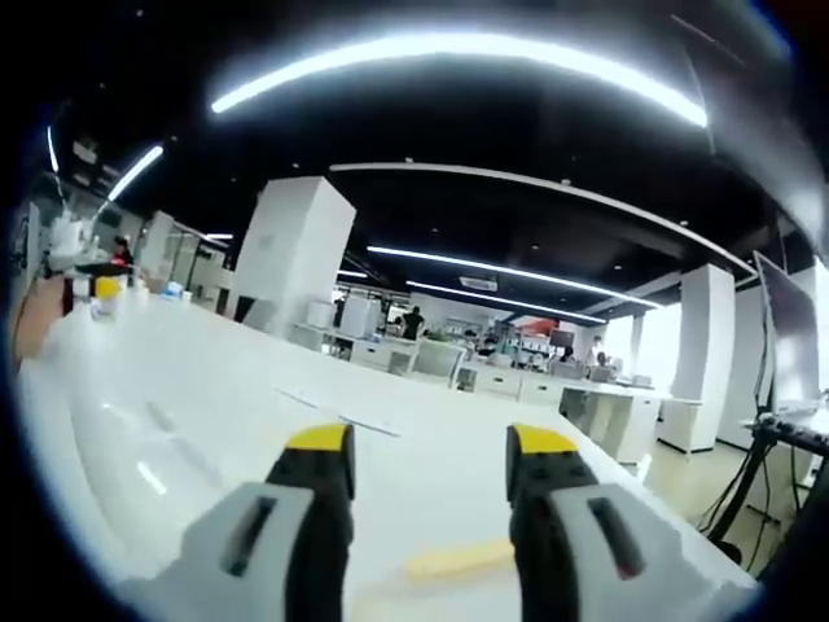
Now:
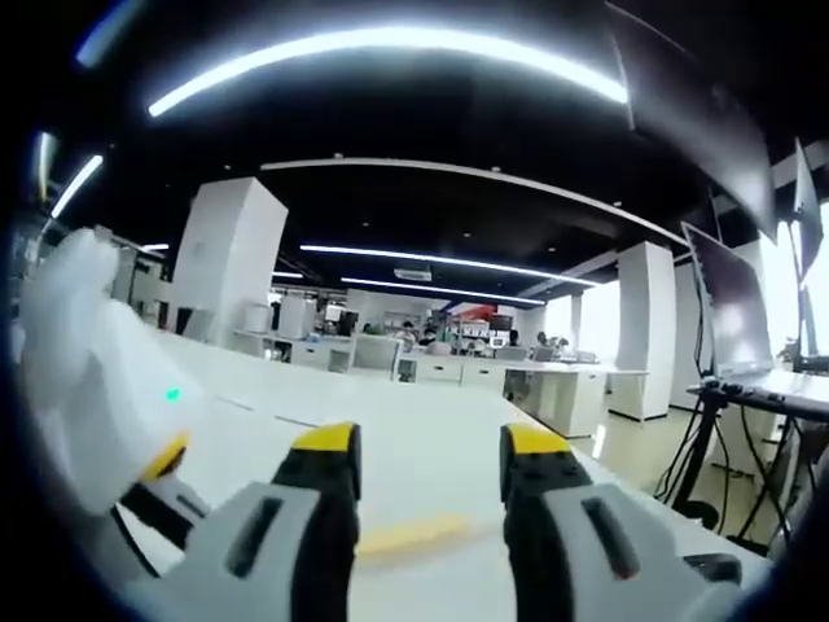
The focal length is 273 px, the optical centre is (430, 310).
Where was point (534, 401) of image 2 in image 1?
[586, 422]
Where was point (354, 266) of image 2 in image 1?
[420, 270]
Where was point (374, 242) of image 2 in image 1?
[442, 249]
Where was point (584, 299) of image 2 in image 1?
[646, 321]
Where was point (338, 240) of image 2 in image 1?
[406, 244]
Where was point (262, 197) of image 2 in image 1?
[330, 197]
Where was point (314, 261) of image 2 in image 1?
[380, 262]
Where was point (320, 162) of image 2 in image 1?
[390, 166]
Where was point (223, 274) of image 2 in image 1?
[288, 268]
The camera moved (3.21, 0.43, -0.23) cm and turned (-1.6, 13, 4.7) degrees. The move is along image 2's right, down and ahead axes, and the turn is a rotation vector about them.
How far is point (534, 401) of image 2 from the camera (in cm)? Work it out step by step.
Same point in image 1: (586, 422)
Lens distortion: too large to triangulate
Depth ~ 311.4 cm
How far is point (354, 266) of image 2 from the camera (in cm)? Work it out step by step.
Same point in image 1: (420, 270)
Lens distortion: small
Without the rotation = (420, 270) rotated by (1.6, -13, -4.7) degrees = (352, 264)
Disparity in x = 352 - 354 = -2 px, too small to triangulate
Depth ~ 478.7 cm
